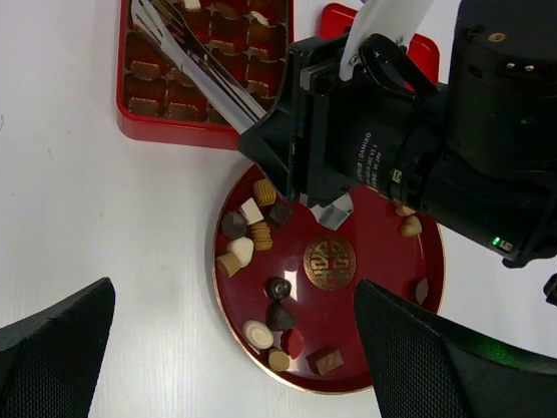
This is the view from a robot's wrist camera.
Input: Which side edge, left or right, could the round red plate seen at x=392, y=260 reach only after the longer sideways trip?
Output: left
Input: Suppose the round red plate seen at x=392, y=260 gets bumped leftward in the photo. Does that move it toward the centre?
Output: yes
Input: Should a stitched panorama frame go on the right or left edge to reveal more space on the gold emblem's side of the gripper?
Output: right
